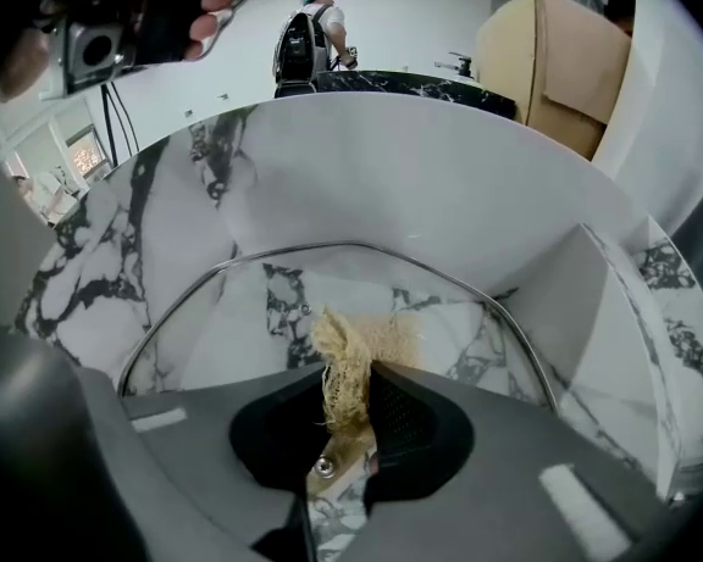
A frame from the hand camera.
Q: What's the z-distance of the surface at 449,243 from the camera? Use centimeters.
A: approx. 13.3 cm
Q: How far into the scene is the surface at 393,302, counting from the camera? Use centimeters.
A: approx. 18.9 cm
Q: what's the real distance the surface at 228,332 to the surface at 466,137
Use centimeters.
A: approx. 24.6 cm
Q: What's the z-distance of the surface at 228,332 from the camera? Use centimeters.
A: approx. 16.8 cm
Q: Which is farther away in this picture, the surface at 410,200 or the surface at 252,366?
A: the surface at 252,366
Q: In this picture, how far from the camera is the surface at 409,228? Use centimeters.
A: approx. 13.2 cm
